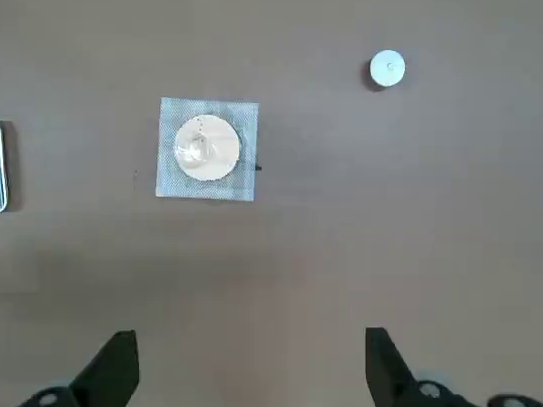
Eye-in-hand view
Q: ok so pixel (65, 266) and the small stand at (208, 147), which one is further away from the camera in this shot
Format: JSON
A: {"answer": "pixel (65, 266)"}
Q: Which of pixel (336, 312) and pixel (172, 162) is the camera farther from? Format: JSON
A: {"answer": "pixel (336, 312)"}
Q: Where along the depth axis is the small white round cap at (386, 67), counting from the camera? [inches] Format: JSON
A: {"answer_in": 22.3}
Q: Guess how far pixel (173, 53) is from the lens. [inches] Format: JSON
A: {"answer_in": 23.8}
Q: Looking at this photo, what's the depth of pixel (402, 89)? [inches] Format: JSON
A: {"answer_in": 23.6}
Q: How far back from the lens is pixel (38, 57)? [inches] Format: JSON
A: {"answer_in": 24.0}
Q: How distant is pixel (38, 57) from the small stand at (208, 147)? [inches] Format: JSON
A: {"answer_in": 13.9}
